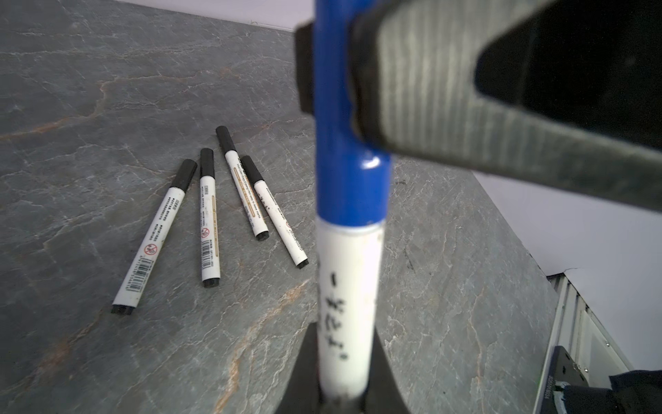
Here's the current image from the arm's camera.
In this image, the depth of point (429, 308) is roughly 31.7 cm.
The segment joining point (429, 308) and point (281, 226) has a length of 22.5 cm.
The range from the camera to point (281, 226) is 25.5 cm.
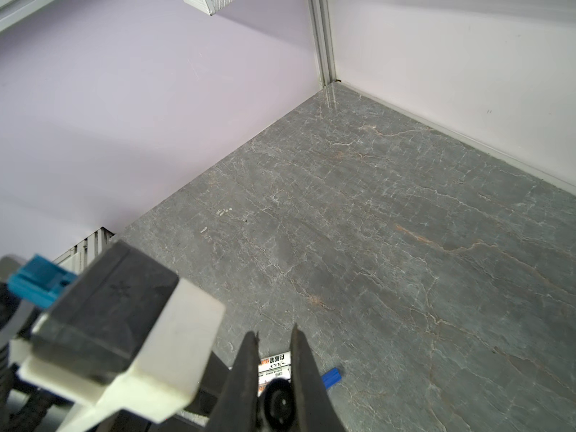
In this image, the depth of point (435, 170) is roughly 42.8 cm.
The segment joining point (435, 170) and point (83, 238) has a length of 79.3 cm.
The range from the camera to point (321, 106) is 61.3 cm.
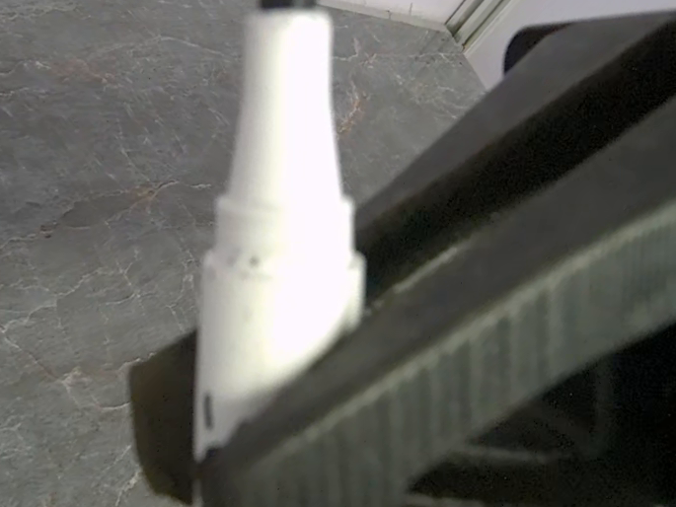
In this image, the depth of point (576, 259) is roughly 5.5 cm.
The segment joining point (153, 215) and point (497, 397) has a length of 34.7 cm.
The range from the camera to point (66, 252) is 33.1 cm.
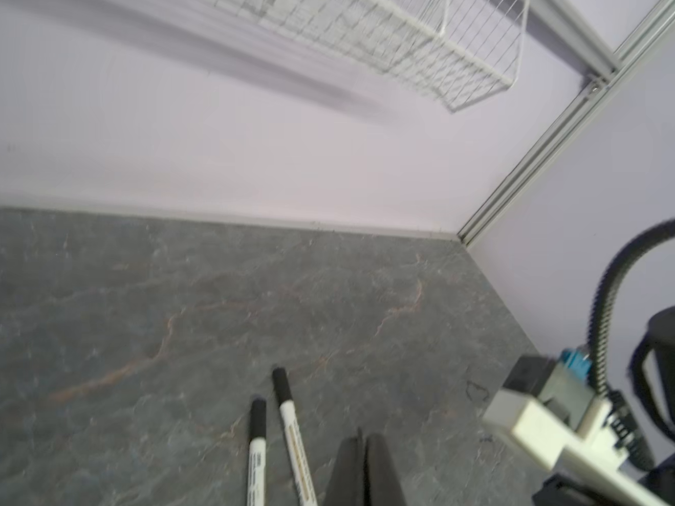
In this image, the depth of point (44, 349) is roughly 29.2 cm.
The segment joining point (267, 367) and point (44, 349) has a length of 18.4 cm.
The range from the camera to point (494, 257) is 77.8 cm.
